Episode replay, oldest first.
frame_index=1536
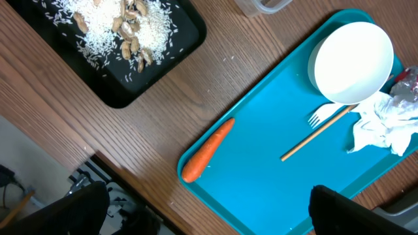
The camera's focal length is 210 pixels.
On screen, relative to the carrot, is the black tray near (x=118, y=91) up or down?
Up
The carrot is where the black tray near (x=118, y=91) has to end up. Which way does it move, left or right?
Right
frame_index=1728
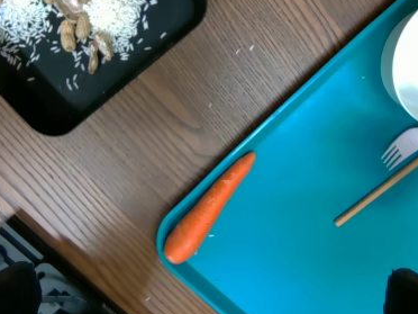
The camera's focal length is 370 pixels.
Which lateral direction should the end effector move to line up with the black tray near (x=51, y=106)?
Left
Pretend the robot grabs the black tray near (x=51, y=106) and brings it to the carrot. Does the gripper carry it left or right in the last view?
Right
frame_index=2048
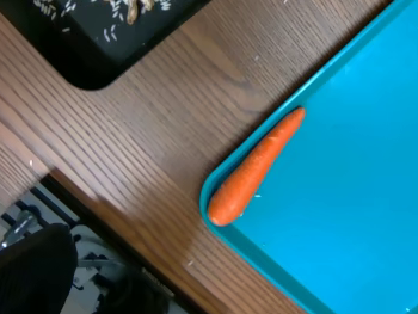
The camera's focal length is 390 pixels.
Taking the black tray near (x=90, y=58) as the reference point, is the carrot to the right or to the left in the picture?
Right
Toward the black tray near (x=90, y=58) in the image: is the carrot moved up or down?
Up
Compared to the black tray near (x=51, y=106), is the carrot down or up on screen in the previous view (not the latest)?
Down
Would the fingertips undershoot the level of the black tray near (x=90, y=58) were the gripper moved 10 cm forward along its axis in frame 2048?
Yes
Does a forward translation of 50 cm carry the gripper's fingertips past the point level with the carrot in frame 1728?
Yes
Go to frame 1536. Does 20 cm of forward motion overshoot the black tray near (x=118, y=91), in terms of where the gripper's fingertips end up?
No
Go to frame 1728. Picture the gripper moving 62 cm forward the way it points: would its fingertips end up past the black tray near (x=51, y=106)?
Yes
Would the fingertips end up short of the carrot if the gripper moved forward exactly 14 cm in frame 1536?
Yes
